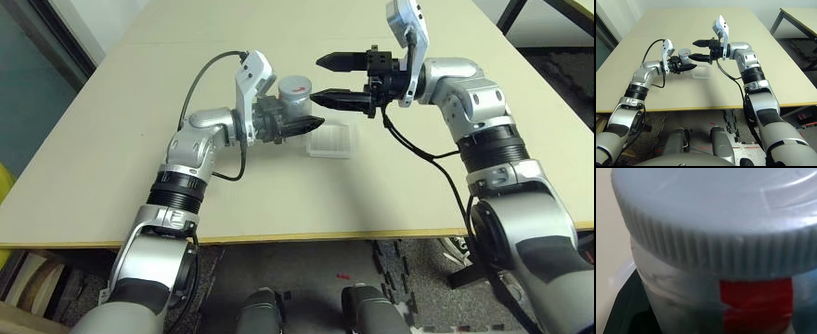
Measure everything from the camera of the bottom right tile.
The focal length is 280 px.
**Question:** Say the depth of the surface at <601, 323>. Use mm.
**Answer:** 210 millimeters

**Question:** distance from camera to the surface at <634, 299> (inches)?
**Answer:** 3.4 inches

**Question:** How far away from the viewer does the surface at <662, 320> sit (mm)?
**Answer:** 80 millimeters

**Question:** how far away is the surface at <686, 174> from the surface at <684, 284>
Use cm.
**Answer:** 2.4 centimeters

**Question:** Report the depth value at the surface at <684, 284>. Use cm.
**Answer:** 6.3 centimeters

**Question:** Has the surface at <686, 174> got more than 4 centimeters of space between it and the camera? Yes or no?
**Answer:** yes

